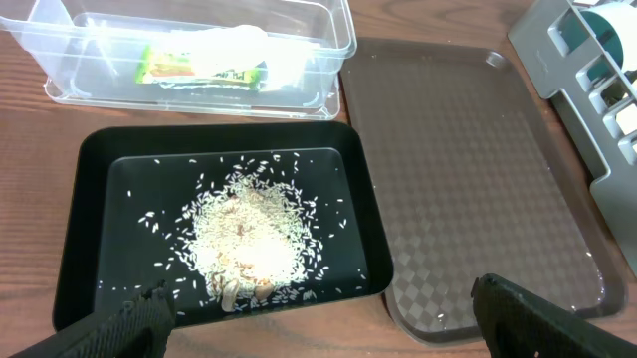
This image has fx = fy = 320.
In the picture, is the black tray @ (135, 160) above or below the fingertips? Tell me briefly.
The black tray @ (135, 160) appears above the fingertips in the picture.
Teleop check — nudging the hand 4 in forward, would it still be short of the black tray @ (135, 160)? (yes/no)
yes
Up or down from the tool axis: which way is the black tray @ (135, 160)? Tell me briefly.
Go down.
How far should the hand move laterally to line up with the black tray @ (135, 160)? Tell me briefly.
Best guess: 7.5 in left.
